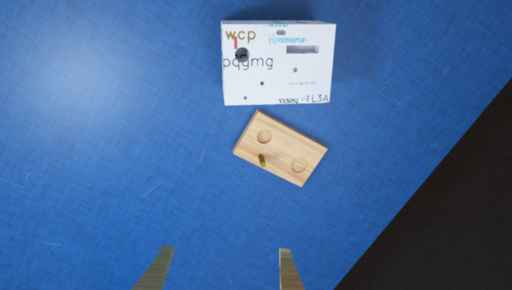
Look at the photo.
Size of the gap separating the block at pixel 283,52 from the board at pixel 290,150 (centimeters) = 3cm
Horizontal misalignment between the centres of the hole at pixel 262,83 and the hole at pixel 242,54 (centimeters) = 3cm
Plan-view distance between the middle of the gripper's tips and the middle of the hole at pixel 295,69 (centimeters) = 9cm
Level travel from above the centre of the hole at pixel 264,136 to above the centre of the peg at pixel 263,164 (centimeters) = 3cm
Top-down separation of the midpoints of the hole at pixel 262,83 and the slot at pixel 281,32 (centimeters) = 5cm
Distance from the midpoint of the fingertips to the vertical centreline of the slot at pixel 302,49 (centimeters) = 11cm
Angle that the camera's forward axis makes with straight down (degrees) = 23°
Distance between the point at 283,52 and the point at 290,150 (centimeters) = 15cm
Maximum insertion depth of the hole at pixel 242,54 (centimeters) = 3cm
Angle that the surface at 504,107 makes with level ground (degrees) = 90°
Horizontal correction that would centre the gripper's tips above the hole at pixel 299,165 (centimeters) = 14cm
